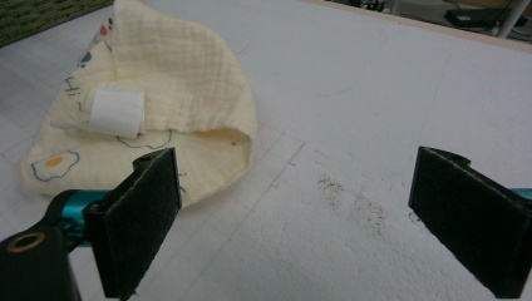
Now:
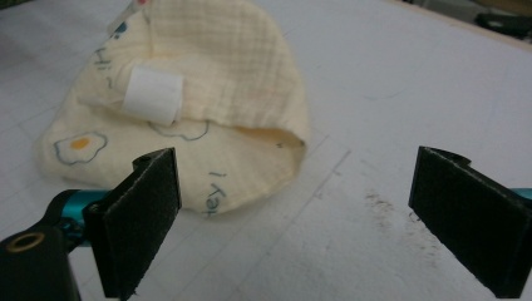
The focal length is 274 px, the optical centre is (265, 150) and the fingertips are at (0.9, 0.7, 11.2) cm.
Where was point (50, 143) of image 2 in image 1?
[28, 164]
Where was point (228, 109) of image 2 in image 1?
[187, 118]
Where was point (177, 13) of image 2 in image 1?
[135, 39]
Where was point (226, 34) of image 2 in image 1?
[180, 53]
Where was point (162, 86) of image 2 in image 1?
[125, 103]
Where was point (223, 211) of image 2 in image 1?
[186, 205]
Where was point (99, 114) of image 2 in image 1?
[73, 136]
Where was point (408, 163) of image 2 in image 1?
[357, 149]
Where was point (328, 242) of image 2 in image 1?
[284, 224]
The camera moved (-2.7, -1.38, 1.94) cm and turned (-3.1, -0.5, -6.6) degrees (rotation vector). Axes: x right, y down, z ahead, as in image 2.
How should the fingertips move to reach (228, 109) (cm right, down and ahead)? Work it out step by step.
In image 1: (187, 118)
Lens distortion: small
Without the rotation = (187, 118) rotated by (3.1, 0.5, 6.6) degrees = (194, 94)
Parallax in x = 194 - 228 = -34 px
Pixels from centre = 194 - 265 = -71 px
Depth = (focal length · move right - pixels from centre · move ahead) / parallax = (274 · (-2.7) - (-71) · 1.94) / (-34) = (-739.8 - (-137.74)) / (-34) = -602.06 / (-34) = 17.7 cm
Right of the camera = (x - centre x) · depth / focal length = (228 - 265) · 17.7 / 274 = -2.4 cm
Down from the camera = (y - centre y) · depth / focal length = (109 - 150) · 17.7 / 274 = -2.6 cm
Offset = (right, down, depth) - fingertips = (-2.4, -2.6, 17.7) - (0.9, 0.7, 11.2) = (-3.3, -3.3, 6.5) cm
Between the fingers? no
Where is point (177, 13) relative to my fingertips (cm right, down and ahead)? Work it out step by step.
In image 1: (135, 39)
Lens distortion: small
Without the rotation = (135, 39) rotated by (3.1, 0.5, 6.6) degrees = (149, 7)
Parallax in x = 149 - 177 = -28 px
Pixels from centre = 149 - 265 = -116 px
Depth = (focal length · move right - pixels from centre · move ahead) / parallax = (274 · (-2.7) - (-116) · 1.94) / (-28) = (-739.8 - (-225.04)) / (-28) = -514.76 / (-28) = 18.4 cm
Right of the camera = (x - centre x) · depth / focal length = (177 - 265) · 18.4 / 274 = -5.9 cm
Down from the camera = (y - centre y) · depth / focal length = (13 - 150) · 18.4 / 274 = -9.2 cm
Offset = (right, down, depth) - fingertips = (-5.9, -9.2, 18.4) - (0.9, 0.7, 11.2) = (-6.8, -9.9, 7.2) cm
Between the fingers? no
